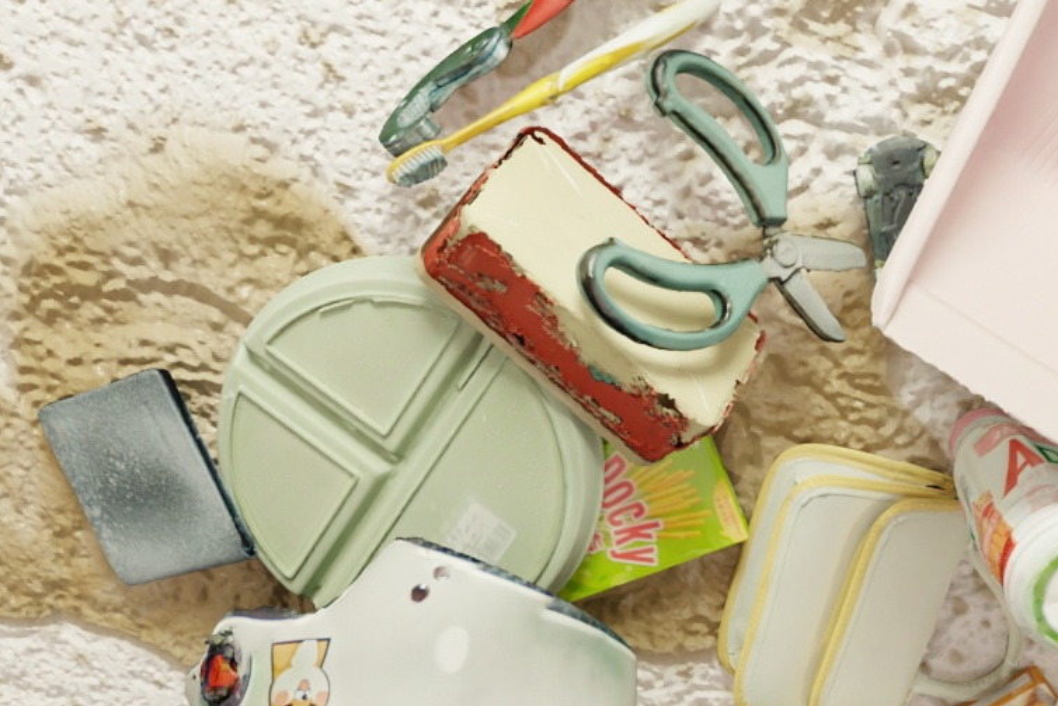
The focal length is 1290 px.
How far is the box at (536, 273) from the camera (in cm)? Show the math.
Endpoints: (467, 189), (726, 417)
Physical size ≈ 17.5 cm
Size in pixels = √((726 − 467)² + (417 − 189)²) = 345 px
Depth = focal length × physical size ÷ size in pixels = 1290 × 17.5 ÷ 345 = 65.4 cm
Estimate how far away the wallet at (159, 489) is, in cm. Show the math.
Endpoints: (99, 386), (189, 572)
Physical size ≈ 11.8 cm
Size in pixels = √((189 − 99)² + (572 − 386)²) = 207 px
Depth = focal length × physical size ÷ size in pixels = 1290 × 11.8 ÷ 207 = 73.5 cm
